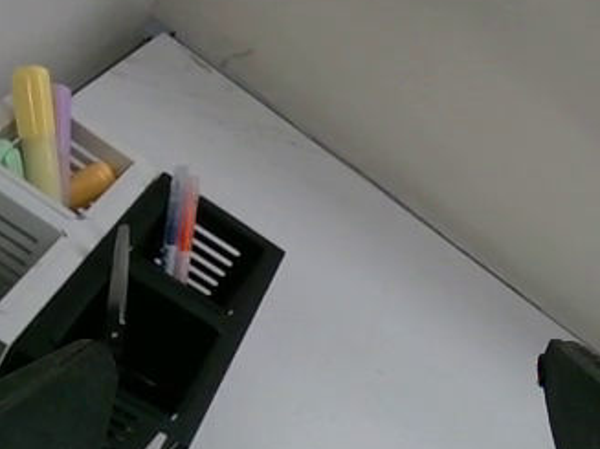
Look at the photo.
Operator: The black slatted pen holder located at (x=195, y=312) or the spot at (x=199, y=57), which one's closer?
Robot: In the comparison between the spot at (x=199, y=57) and the black slatted pen holder located at (x=195, y=312), the closer to the camera is the black slatted pen holder located at (x=195, y=312).
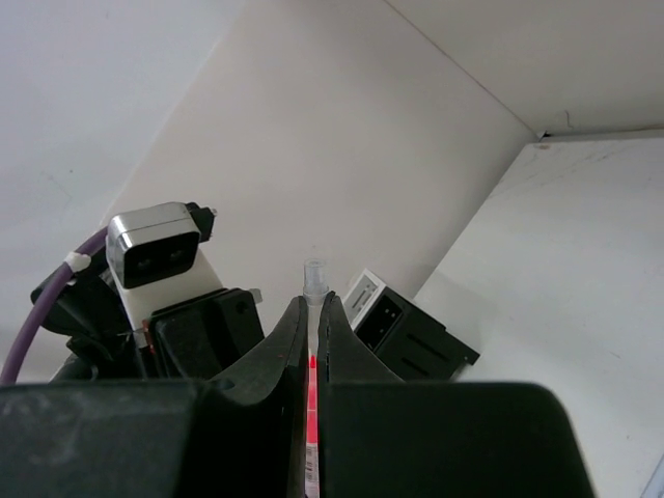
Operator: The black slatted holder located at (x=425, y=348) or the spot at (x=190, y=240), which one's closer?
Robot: In the comparison between the spot at (x=190, y=240) and the black slatted holder located at (x=425, y=348), the closer to the camera is the spot at (x=190, y=240).
